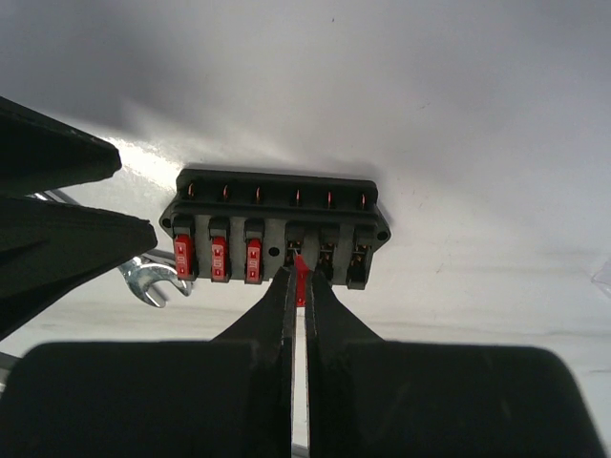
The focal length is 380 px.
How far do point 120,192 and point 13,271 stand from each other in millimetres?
83

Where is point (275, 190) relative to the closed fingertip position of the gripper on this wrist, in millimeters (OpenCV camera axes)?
(-9, -37, 23)

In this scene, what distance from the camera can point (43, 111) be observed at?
0.541ft

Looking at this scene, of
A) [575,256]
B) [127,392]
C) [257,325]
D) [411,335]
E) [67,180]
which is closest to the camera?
[127,392]

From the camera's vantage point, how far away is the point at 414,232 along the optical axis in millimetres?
197

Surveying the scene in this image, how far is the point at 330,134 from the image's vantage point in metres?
0.170

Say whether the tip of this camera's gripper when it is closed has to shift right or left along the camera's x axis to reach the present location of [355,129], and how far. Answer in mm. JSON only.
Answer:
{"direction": "right", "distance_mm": 27}

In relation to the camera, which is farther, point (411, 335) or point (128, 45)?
point (411, 335)

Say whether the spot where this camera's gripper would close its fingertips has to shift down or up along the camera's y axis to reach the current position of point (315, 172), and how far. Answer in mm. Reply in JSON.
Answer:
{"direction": "up", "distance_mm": 46}

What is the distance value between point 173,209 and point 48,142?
0.051 meters

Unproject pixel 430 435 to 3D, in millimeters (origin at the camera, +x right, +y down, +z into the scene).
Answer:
(9, 16, 29)

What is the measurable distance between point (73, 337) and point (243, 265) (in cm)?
14.5

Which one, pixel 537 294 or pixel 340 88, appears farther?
pixel 537 294

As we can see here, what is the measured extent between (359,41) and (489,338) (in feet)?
0.639

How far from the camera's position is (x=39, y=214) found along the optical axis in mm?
104

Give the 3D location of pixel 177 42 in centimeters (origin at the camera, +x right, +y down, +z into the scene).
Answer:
(-5.3, -7.7, 15.1)

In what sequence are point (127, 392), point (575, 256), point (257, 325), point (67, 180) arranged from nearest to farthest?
point (127, 392), point (257, 325), point (67, 180), point (575, 256)

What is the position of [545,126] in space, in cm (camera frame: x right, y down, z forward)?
(10.8, -4.8, 16.8)

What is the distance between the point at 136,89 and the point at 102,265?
79 mm

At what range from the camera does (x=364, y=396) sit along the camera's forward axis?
3.1 cm

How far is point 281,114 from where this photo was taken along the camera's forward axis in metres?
0.166

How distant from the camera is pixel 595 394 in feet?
0.887

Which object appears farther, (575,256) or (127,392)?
(575,256)

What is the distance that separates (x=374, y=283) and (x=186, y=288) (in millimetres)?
108

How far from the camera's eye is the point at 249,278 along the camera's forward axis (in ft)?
0.572

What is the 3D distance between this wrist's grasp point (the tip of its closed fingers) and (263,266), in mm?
32

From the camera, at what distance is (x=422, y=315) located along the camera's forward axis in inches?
8.98
